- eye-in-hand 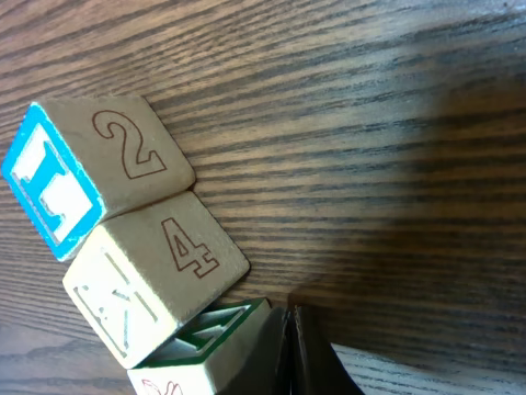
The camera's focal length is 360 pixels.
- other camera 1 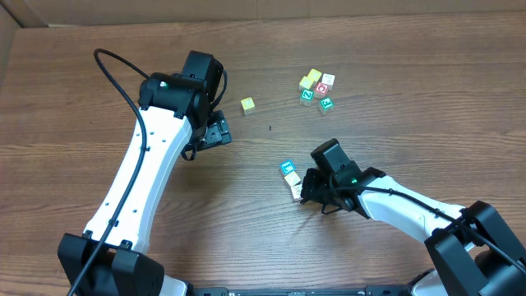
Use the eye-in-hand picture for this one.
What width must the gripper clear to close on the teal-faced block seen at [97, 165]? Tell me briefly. Just about 41mm.
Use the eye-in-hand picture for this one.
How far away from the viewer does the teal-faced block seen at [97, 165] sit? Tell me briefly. Around 80mm.
